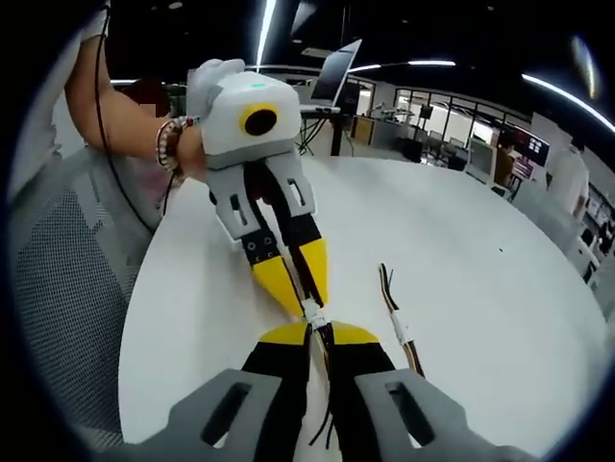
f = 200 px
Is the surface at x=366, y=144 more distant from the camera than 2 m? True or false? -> true
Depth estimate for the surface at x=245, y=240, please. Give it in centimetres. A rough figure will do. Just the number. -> 14
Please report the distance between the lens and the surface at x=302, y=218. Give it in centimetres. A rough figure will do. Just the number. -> 16
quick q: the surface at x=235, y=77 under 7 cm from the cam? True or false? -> false
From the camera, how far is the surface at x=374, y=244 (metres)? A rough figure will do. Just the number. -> 0.27
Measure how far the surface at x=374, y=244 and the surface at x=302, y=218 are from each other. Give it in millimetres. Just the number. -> 143
